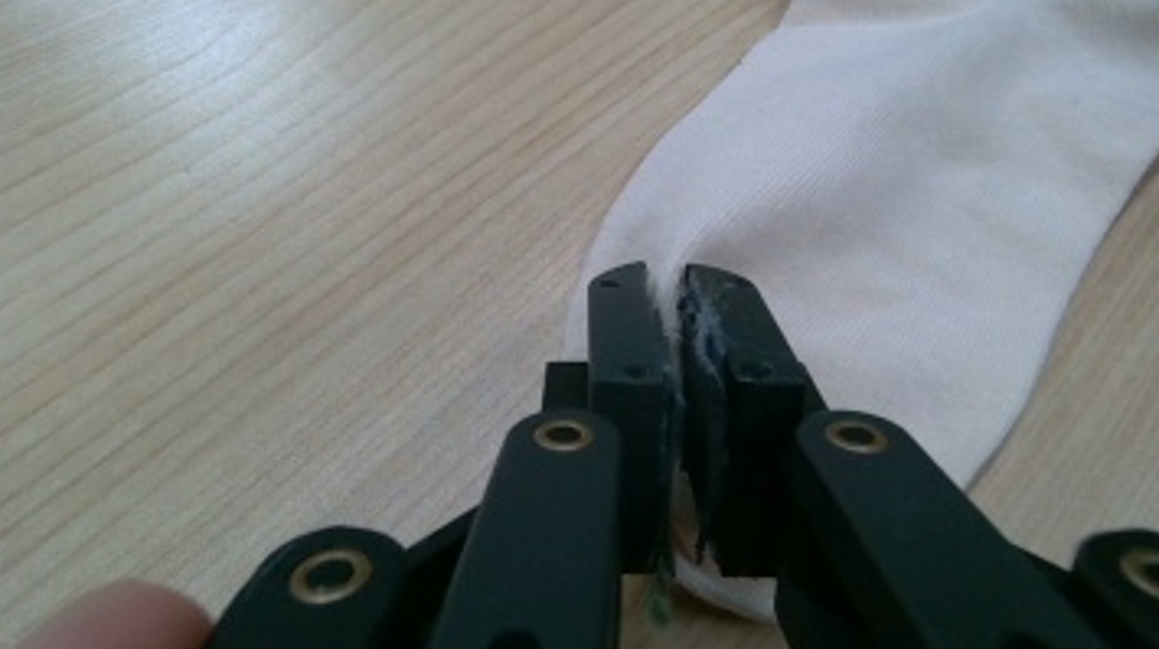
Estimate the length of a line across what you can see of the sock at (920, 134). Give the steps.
Physical size ≈ 7.6 cm
Edge pixels: (775, 34), (1092, 253)
Apparent size = sqrt((1092 - 775)^2 + (253 - 34)^2) = 385 px
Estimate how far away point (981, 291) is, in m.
0.109
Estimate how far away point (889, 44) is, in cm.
14.8
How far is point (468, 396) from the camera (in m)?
0.112
